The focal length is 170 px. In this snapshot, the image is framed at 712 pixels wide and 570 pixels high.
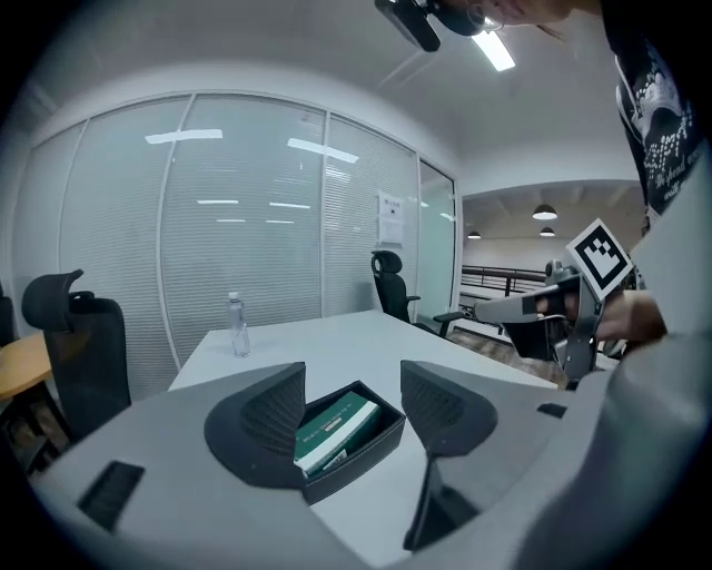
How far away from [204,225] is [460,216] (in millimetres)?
2869

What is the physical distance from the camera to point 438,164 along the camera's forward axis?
5.724 feet

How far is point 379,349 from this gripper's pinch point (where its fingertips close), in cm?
55.0

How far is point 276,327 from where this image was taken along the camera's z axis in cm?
77.3

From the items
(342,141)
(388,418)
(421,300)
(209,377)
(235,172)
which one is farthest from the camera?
(421,300)

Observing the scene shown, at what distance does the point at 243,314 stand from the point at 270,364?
196 millimetres

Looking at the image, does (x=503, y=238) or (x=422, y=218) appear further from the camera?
(x=503, y=238)

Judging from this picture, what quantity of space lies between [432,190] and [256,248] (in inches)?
78.52

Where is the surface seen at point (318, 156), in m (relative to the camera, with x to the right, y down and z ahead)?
(-0.250, -0.955, 1.056)

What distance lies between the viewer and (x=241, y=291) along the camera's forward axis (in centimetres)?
93.7

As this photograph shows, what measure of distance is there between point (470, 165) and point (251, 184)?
9.361 feet

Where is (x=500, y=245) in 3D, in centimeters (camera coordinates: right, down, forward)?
(347.7, -92.4, 314.5)

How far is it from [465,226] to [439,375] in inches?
201.88

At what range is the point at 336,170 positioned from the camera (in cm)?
114.1

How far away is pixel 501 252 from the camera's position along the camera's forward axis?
312.7 cm

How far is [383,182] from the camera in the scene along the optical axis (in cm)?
137.0

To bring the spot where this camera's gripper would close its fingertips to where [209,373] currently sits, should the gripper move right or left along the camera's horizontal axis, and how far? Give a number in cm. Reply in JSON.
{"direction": "left", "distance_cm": 44.8}

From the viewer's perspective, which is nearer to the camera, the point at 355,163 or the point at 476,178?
the point at 355,163

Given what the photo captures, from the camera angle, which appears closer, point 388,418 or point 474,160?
point 388,418

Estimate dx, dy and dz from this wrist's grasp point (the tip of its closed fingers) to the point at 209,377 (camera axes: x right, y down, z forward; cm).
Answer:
(-43.0, 22.3, 25.7)

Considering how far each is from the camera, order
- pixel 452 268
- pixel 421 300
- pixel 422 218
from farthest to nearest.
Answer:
pixel 452 268, pixel 421 300, pixel 422 218

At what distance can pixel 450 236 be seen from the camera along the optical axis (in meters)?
2.09

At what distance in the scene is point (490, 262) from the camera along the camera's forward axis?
3387 millimetres

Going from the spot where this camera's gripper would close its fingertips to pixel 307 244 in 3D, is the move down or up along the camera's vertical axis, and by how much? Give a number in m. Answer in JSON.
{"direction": "up", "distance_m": 0.331}

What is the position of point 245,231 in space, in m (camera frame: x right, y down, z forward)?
(-0.657, -0.330, 0.902)

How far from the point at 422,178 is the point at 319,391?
2145 mm

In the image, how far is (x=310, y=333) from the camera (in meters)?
0.74
